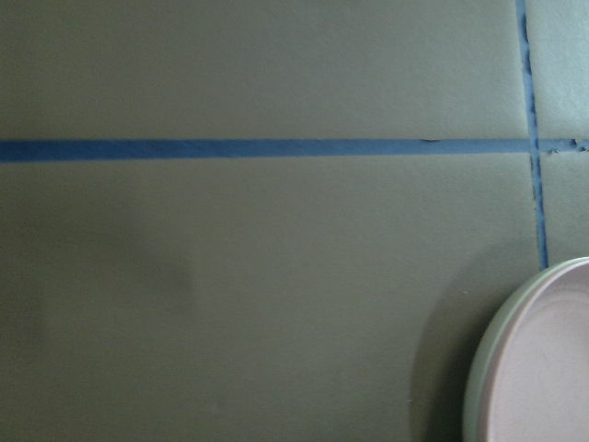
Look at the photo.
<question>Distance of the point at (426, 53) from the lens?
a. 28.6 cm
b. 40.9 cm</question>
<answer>a</answer>
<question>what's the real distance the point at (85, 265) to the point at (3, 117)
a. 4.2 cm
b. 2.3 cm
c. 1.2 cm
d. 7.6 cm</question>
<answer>d</answer>
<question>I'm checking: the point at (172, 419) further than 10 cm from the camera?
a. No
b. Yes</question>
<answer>b</answer>
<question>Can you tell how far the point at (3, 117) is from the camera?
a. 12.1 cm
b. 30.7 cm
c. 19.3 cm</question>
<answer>c</answer>
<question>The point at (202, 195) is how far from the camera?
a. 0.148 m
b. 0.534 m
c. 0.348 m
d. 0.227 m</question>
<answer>d</answer>
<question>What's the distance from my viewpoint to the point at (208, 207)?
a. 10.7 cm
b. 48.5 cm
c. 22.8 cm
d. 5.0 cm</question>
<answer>c</answer>
